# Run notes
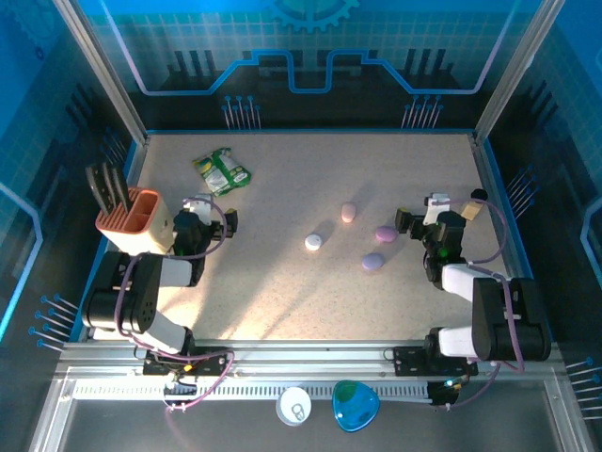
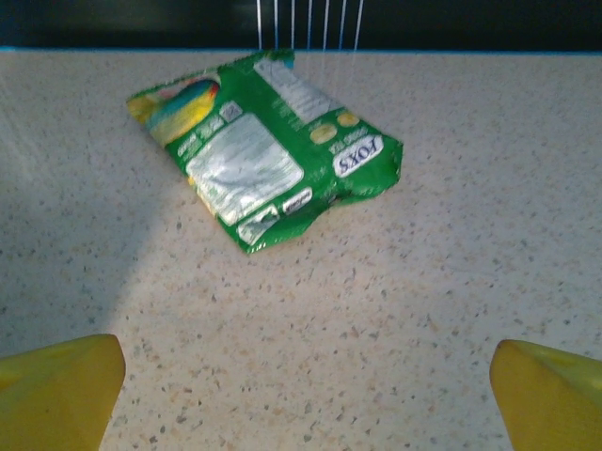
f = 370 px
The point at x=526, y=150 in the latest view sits 28.7 cm from the camera.
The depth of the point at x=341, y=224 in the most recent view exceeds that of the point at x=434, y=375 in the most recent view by 6.0 cm.
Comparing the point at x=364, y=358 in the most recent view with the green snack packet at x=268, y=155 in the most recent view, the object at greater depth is the green snack packet at x=268, y=155 in the most recent view.
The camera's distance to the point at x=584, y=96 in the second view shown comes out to 35.0 cm.
